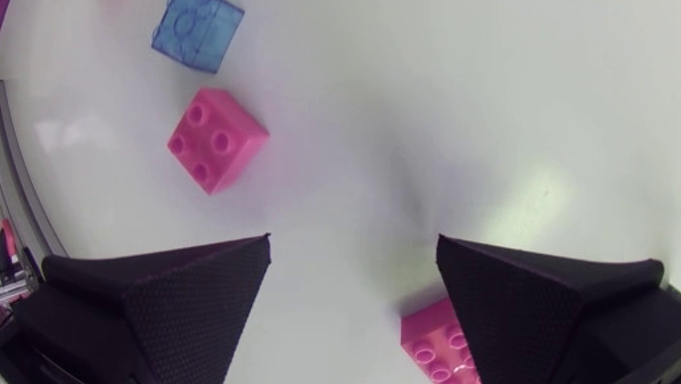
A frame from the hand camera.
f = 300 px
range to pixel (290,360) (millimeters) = 155
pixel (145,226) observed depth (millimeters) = 153
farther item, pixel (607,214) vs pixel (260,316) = pixel (260,316)
